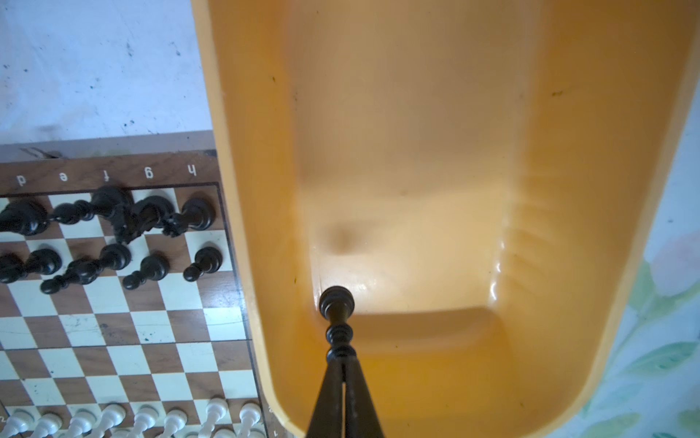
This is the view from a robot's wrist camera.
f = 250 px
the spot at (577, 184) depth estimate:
0.117 meters.
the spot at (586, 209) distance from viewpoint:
0.114 meters.
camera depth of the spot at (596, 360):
0.114 meters.
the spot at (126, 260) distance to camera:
0.153 meters.
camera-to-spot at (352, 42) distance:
0.130 meters.
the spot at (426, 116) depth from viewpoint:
0.141 meters.
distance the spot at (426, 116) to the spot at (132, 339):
0.241 meters.
